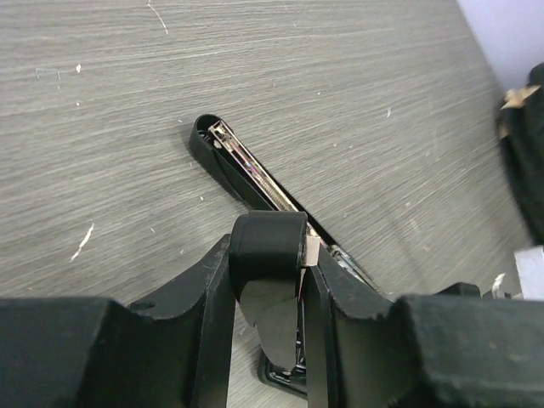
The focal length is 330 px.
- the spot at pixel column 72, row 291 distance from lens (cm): 19.3
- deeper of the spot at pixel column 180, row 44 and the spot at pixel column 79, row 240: spot at pixel column 180, row 44
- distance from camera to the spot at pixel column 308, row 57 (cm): 34.9
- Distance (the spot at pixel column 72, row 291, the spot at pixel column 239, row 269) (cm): 12.9
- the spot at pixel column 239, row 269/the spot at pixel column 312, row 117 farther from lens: spot at pixel column 312, row 117
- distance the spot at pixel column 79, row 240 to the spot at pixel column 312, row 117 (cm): 22.8
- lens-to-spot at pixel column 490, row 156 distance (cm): 48.5
